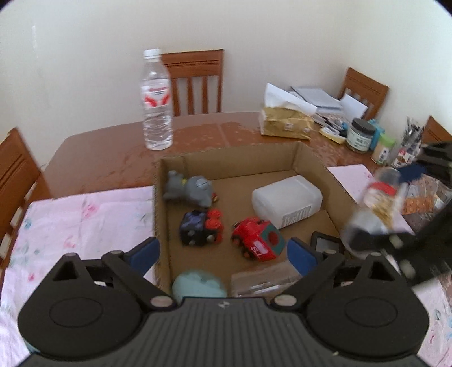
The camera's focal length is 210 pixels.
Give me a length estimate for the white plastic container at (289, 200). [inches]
Best guess, 3.9 inches.
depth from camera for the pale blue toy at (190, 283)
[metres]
The pale blue toy at (190, 283) sits about 0.205 metres away.
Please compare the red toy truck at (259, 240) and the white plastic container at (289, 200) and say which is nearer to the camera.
Going with the red toy truck.
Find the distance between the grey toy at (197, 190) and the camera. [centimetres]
28.0 centimetres or so.
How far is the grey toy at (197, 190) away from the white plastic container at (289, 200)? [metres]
I'd say 0.124 metres.
